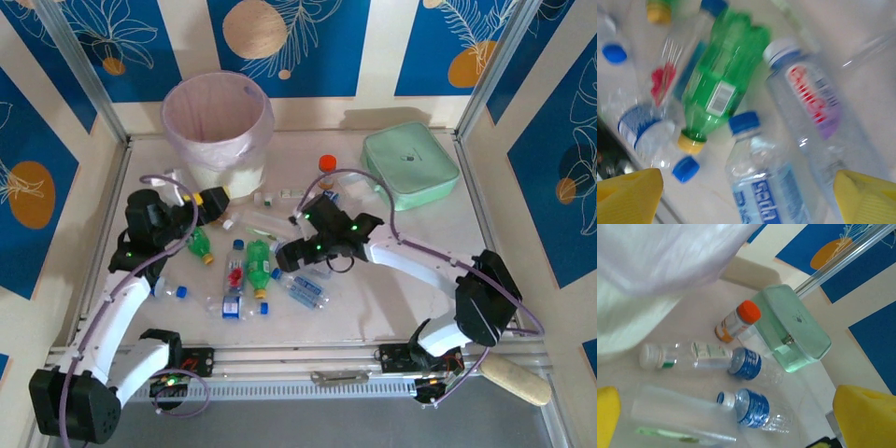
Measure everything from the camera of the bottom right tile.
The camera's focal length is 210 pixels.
What is the maximum extent of the orange bottle at <736, 322>, in inches? Round it. Answer in a sentence. Answer: It's about 5 inches long.
Quick check: the orange bottle at <736, 322> wider than 4.7 inches? Answer: No
How far is the bin at <597, 323> from the case at <792, 334>, in inches? Round it. Tell me briefly. Answer: About 19 inches, straight-line.
What is the distance between the camera and the bin at <597, 323>, in inches? Round it. Tell me briefly. Answer: Around 8 inches.
What's nearer the camera in this picture, the case at <792, 334> or the orange bottle at <736, 322>? Tell me briefly. Answer: The orange bottle, I think.
